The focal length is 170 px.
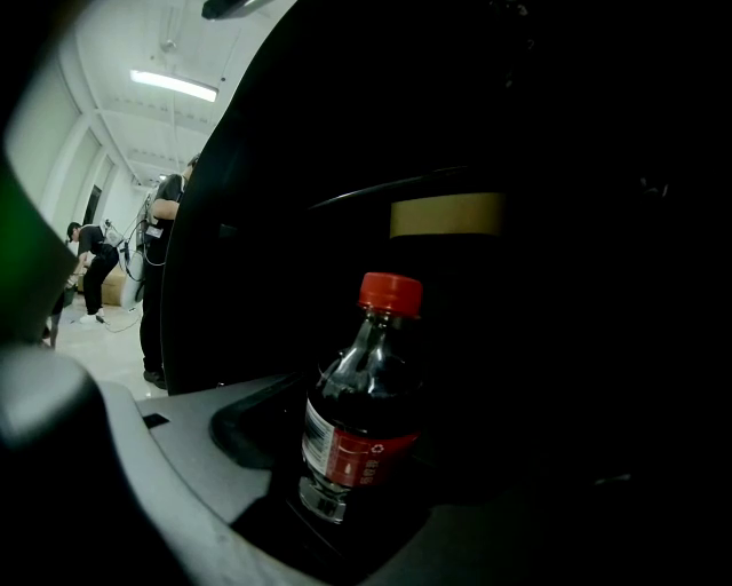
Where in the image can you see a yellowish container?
(447, 213)

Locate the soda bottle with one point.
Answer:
(364, 401)

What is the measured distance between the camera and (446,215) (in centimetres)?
10.5

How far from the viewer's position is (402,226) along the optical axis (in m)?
0.129

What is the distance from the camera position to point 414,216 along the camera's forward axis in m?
0.121
